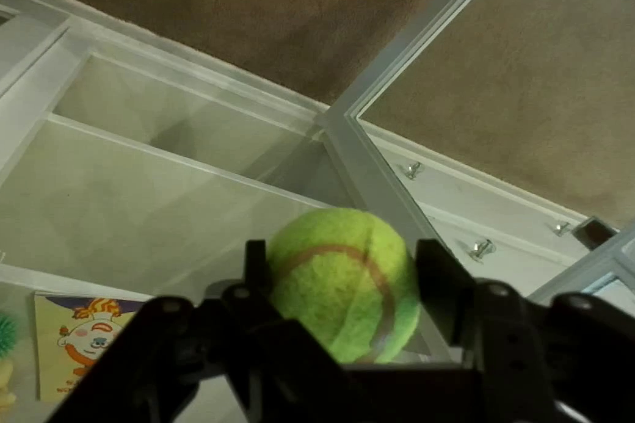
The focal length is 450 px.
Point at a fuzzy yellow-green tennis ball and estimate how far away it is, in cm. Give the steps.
Location: (339, 260)
Edge pixels: (284, 227), (412, 333)
Span in the image = sqrt((412 - 284)^2 + (333 - 227)^2) = 166 px
True span ≈ 5.7 cm
Depth = focal length * true span / span in the image = 450 * 5.7 / 166 = 15.5 cm
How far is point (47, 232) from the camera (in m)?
0.667
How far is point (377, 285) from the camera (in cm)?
14.7
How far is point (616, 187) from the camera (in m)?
1.245
